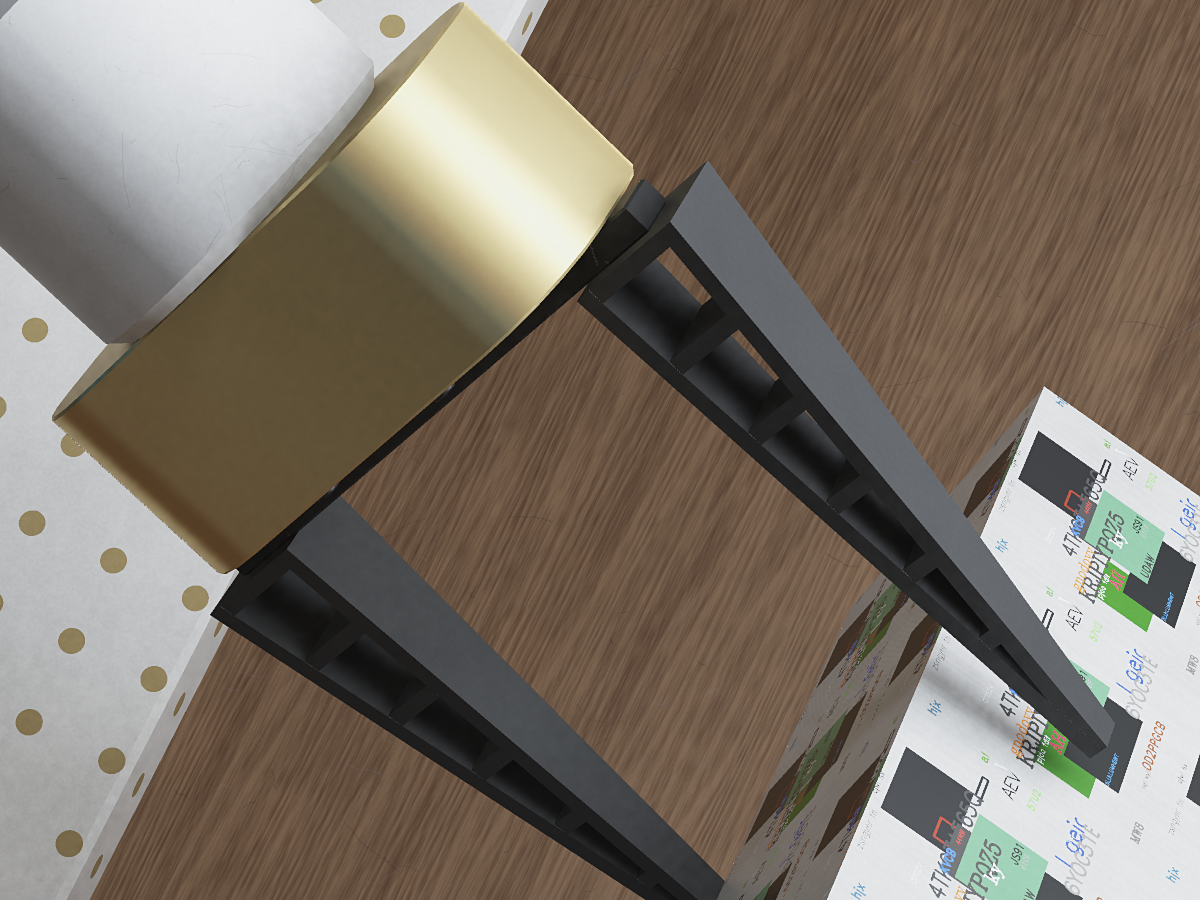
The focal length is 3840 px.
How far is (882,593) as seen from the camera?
78.1 cm

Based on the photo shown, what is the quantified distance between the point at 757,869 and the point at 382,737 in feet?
3.562

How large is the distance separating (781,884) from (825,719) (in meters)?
0.073

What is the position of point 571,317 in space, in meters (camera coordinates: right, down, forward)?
(-0.014, -0.064, 1.848)

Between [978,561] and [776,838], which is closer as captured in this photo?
[978,561]

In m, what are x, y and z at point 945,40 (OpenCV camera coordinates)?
(0.170, -0.202, 1.893)

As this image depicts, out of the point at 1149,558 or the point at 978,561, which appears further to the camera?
the point at 1149,558

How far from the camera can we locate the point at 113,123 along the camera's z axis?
63.9cm

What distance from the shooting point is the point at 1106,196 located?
1.871 metres

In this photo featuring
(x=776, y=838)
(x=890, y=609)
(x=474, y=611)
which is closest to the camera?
(x=776, y=838)

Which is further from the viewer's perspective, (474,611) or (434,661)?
(474,611)

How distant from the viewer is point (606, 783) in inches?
28.58

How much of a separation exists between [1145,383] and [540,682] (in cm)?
32.5

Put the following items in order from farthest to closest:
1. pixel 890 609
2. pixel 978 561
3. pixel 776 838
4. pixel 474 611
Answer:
pixel 474 611, pixel 890 609, pixel 776 838, pixel 978 561

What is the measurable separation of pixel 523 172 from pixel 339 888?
1.155m

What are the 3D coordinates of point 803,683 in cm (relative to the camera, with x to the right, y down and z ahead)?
(9.5, 10.9, 179.7)

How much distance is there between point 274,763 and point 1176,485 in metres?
1.062

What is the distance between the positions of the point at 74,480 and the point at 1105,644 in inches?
10.33

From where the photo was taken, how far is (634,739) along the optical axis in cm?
178.8

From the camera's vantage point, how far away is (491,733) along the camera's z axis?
715 millimetres

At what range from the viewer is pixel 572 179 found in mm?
649

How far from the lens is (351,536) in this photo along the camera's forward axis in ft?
2.348

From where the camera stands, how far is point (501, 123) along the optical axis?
25.37 inches
